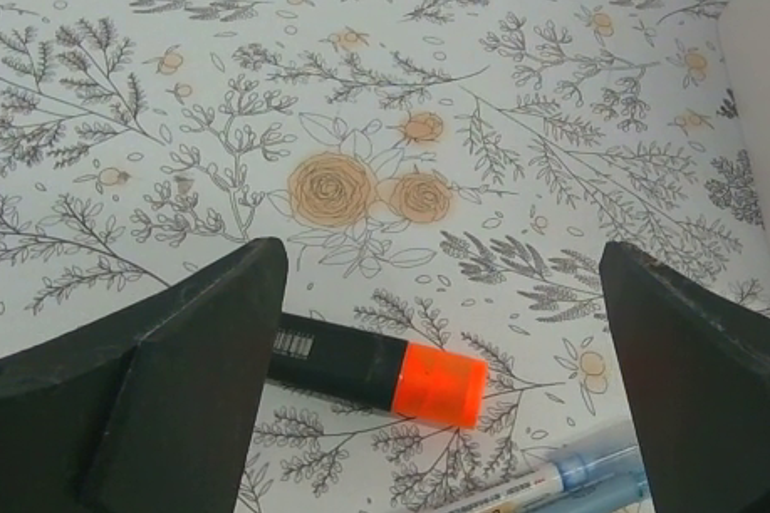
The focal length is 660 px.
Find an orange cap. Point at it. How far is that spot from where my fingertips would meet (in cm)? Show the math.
Where the fingertips would meet: at (442, 256), depth: about 14.9 cm
Orange cap: at (440, 384), depth: about 24.5 cm
Ahead = object depth - fingertip depth = 24.5 - 14.9 = 9.6 cm
Right of the fingertips: about -0.2 cm
Down from the fingertips: about 5.9 cm
Total distance = sqrt(ahead^2 + right^2 + down^2) = sqrt(9.6^2 + (-0.2)^2 + 5.9^2) = 11.3 cm
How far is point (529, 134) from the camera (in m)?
0.331
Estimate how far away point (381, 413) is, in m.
0.252
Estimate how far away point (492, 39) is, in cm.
36.2
